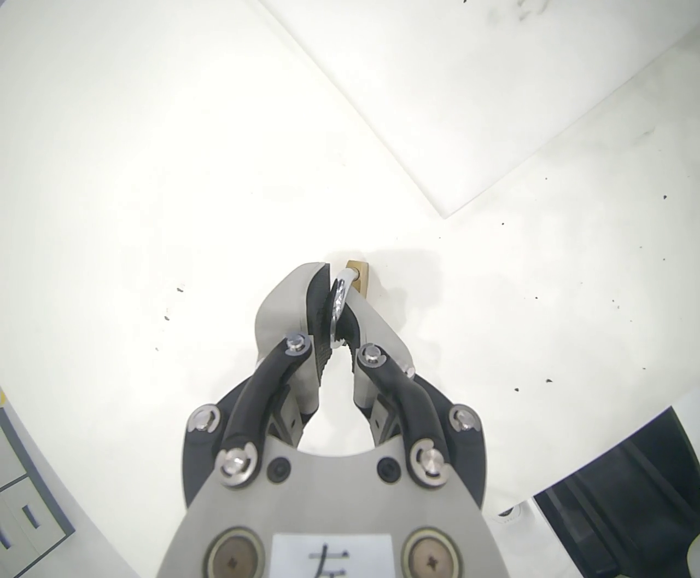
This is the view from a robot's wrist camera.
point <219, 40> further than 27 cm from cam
No
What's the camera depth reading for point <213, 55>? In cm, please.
The camera is separated from point <213, 55> by 16.0 cm.
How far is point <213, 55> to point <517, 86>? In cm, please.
Point <517, 86> lies at a distance from point <213, 55> of about 18.9 cm.
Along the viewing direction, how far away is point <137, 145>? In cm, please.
In camera coordinates, point <137, 145> has a depth of 17.3 cm.
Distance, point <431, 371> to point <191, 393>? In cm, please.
Measured point to point, point <431, 371> and point <191, 393> are 17.4 cm apart.
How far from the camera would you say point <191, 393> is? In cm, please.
Seen from the camera, point <191, 393> lies at a depth of 19.1 cm.
